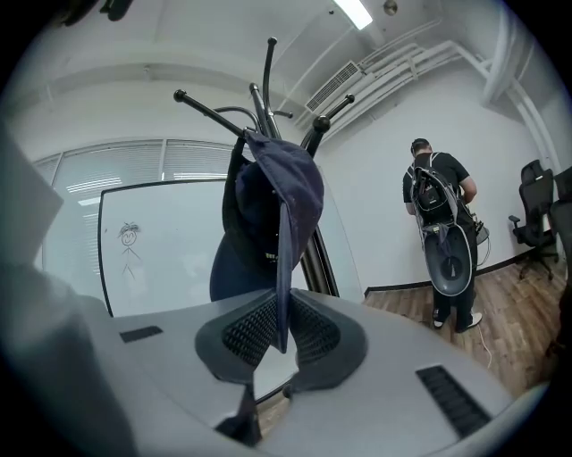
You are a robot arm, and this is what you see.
How far back from the lens is the point at (378,238) (m)? Return JSON.
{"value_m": 1.70}
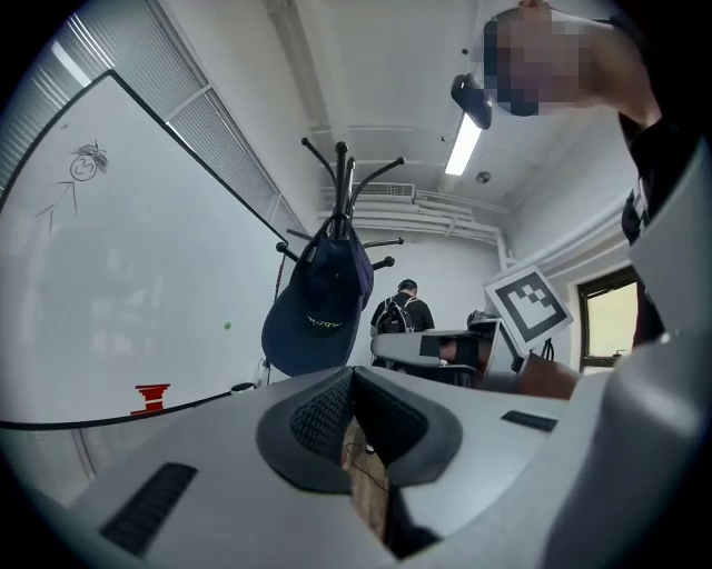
How far back from the lens is the point at (322,182) (m)? Return JSON.
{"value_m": 2.42}
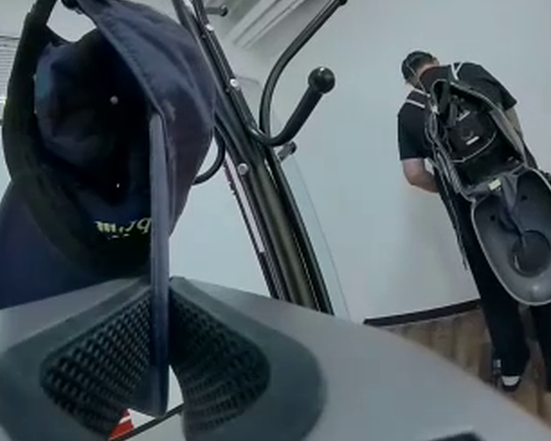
How far back from the lens is the point at (281,251) (m)? Return JSON.
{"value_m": 0.30}
